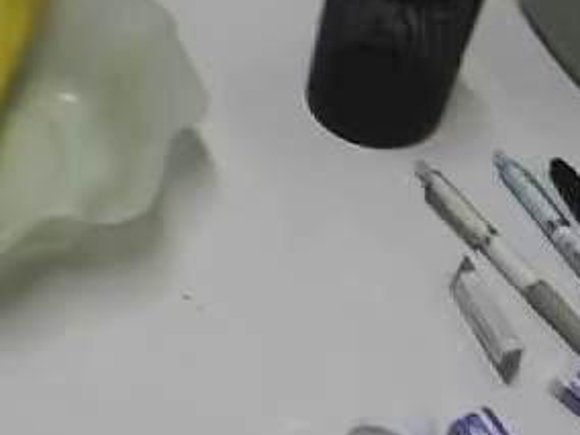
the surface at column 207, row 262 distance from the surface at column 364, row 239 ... 3.1 inches
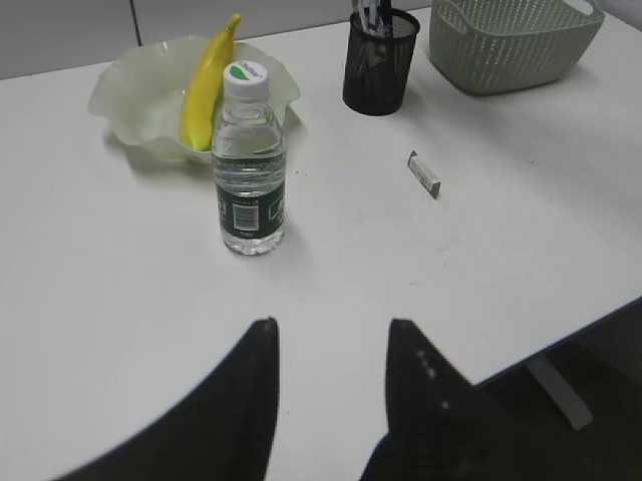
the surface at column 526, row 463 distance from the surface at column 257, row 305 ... 14.2 inches
